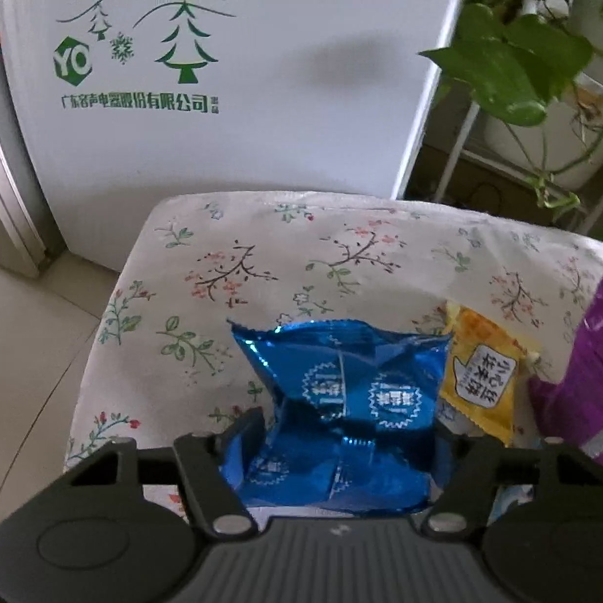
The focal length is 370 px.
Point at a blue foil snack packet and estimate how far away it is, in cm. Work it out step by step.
Location: (353, 389)
Opposite edges: (328, 509), (341, 320)
Size in the image = √((341 - 328)² + (509 - 320)²) = 189 px
True size ≈ 6.5 cm
Distance from the camera = focal length × true size / size in the image = 370 × 6.5 / 189 = 12.7 cm
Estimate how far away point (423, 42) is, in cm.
16.6
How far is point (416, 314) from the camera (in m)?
0.216
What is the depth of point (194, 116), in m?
0.249
